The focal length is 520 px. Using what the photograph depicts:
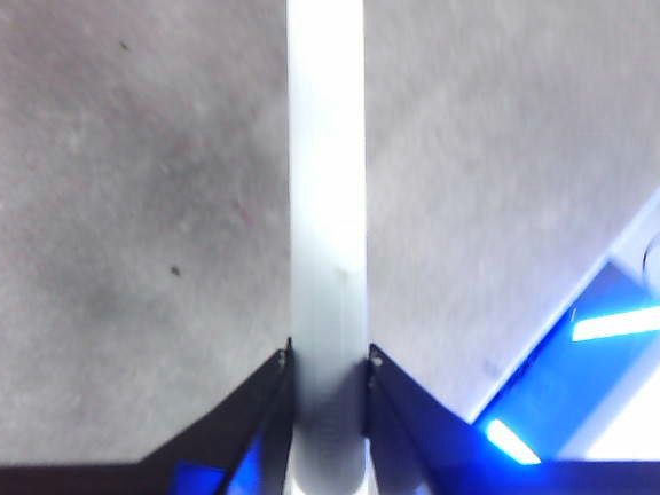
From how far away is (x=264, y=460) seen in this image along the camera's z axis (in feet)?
0.31

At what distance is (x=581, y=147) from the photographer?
25.8 centimetres

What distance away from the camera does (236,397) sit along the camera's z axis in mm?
101

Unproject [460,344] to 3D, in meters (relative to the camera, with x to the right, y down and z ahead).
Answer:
(0.061, 0.046, 0.245)

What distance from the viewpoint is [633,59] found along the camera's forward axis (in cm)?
26.4

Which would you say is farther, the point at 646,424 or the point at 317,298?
the point at 646,424

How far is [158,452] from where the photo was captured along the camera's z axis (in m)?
0.08

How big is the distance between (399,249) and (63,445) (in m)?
0.18

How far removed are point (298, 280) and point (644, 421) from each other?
212 mm

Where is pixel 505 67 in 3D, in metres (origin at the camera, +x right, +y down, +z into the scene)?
(0.088, -0.090, 0.264)

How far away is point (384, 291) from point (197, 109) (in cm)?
13.0

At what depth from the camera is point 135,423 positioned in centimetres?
24.1

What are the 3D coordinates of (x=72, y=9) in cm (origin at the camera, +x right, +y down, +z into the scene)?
(-13.2, -12.2, 27.1)

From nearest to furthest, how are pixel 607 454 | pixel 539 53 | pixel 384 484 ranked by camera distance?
1. pixel 384 484
2. pixel 607 454
3. pixel 539 53

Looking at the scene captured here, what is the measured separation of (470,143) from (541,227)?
0.05 m

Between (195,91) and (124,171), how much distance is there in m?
0.05

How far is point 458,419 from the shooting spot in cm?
9.2

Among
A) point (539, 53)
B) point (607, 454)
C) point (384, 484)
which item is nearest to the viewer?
point (384, 484)

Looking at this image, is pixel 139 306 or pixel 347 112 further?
pixel 139 306

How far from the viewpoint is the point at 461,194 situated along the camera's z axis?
0.837ft

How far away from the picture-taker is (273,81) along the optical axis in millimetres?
263

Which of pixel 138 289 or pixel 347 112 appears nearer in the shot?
pixel 347 112

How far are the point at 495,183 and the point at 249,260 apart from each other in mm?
126
